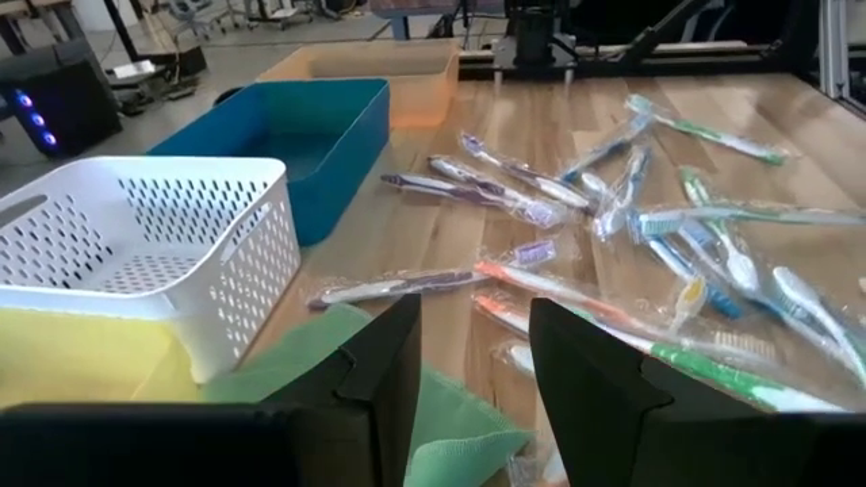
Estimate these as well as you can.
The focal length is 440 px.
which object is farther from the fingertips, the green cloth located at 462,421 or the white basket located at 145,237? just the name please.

white basket

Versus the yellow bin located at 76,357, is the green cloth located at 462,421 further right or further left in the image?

right

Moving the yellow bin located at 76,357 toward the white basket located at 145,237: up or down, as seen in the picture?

up

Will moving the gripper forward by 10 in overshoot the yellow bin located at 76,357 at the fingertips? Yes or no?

Yes

